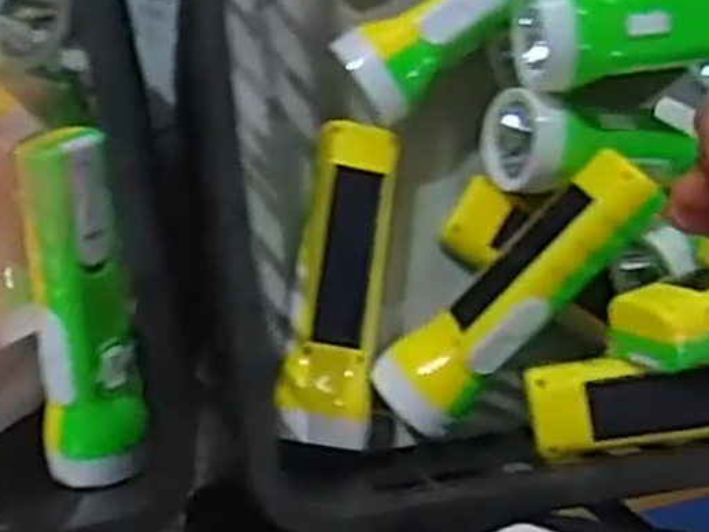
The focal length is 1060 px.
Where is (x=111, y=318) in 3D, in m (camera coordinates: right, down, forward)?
(-0.116, 0.025, 0.504)

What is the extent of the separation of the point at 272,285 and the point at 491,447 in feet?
0.477

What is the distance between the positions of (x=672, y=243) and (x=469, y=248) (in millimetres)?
106

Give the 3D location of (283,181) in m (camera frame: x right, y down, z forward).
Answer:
(-0.040, -0.047, 0.593)

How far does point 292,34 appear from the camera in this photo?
588mm

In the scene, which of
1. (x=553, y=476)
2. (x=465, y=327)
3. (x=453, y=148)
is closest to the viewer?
(x=553, y=476)

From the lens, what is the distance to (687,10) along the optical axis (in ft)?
1.745

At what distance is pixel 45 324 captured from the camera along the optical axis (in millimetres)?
502

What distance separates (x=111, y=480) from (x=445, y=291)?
0.668ft

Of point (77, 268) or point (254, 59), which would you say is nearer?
point (77, 268)

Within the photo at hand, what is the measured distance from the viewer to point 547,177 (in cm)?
55.2

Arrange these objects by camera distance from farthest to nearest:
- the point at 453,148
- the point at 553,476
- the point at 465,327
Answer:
the point at 453,148 > the point at 465,327 > the point at 553,476

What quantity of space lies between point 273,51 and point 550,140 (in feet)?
0.527

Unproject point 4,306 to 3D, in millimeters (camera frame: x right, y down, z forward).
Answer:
(-170, 20, 509)

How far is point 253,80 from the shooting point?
58.5cm

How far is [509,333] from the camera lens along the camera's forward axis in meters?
0.543

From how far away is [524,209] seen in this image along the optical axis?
1.884ft

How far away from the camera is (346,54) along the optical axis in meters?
0.559

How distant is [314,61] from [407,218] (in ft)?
0.342

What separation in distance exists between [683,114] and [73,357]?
297mm

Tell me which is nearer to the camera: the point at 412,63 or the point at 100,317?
the point at 100,317

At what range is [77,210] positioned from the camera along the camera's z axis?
1.580 ft

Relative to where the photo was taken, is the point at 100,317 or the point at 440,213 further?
the point at 440,213
